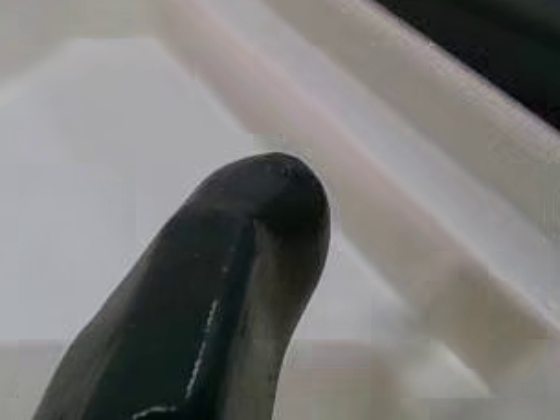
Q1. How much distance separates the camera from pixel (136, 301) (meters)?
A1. Pixel (136, 301) sits 0.07 m from the camera.

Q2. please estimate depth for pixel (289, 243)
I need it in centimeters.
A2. The camera sees pixel (289, 243) at a depth of 8 cm.

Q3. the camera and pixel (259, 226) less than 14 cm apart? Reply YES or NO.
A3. YES

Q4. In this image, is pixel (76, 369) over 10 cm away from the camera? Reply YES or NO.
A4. NO

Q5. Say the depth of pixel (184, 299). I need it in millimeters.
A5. In camera coordinates, pixel (184, 299) has a depth of 67 mm.

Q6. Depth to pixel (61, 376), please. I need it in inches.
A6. Pixel (61, 376) is at a depth of 3 in.

